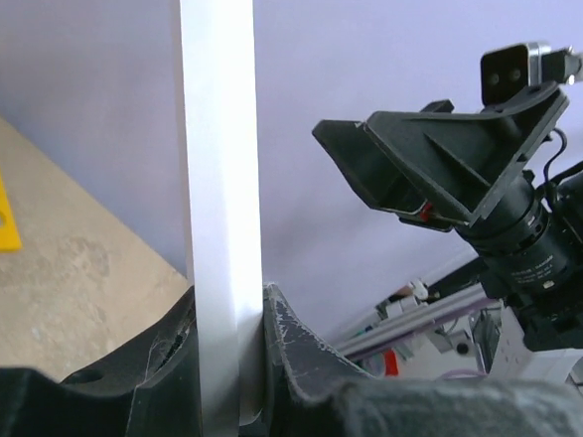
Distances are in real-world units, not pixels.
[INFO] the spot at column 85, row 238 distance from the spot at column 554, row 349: 0.568 metres
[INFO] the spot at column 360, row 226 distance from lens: 0.713 metres
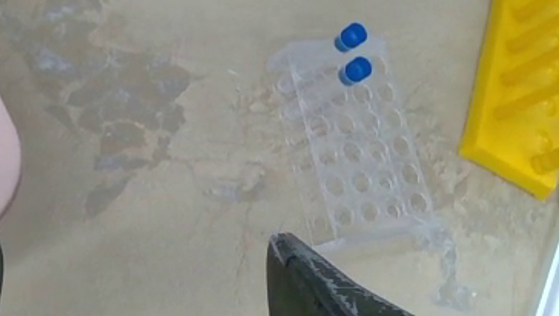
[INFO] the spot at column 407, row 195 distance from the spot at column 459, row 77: 0.119 metres
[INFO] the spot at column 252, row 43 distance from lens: 0.454 metres
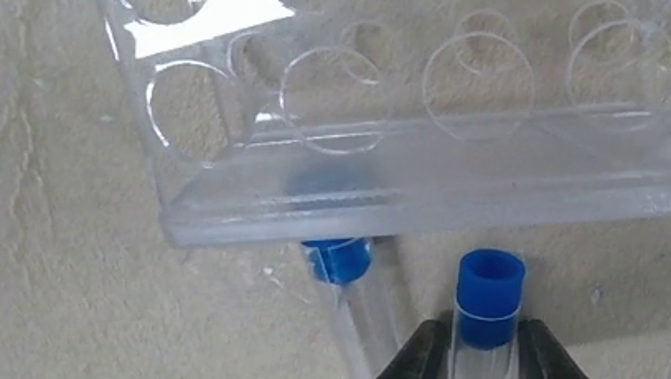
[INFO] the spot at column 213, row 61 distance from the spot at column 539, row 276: 0.072 metres
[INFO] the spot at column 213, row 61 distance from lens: 0.135 metres
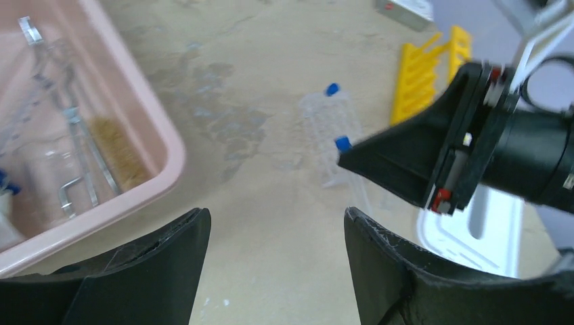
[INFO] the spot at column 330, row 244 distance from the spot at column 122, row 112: 0.305 metres
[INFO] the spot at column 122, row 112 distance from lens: 0.328 metres
